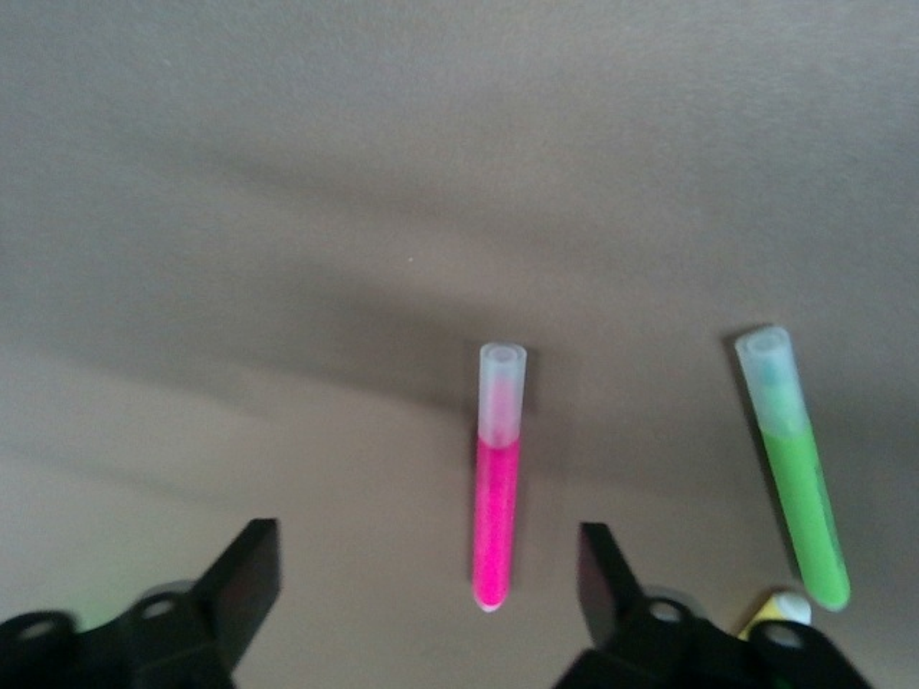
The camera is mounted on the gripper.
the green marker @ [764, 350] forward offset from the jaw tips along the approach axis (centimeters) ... 1.6
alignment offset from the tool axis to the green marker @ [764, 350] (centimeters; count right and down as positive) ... 10.5, -6.1
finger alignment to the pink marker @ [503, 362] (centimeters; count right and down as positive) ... 2.4, -5.6
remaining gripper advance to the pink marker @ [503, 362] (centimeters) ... 2.9
